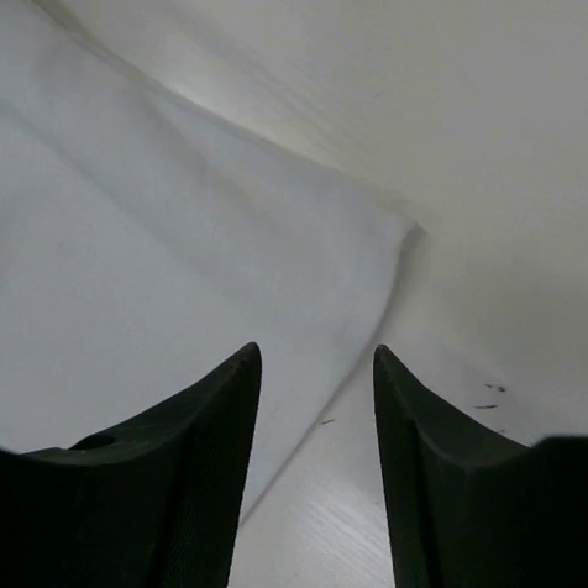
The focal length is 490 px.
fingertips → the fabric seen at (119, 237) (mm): 157
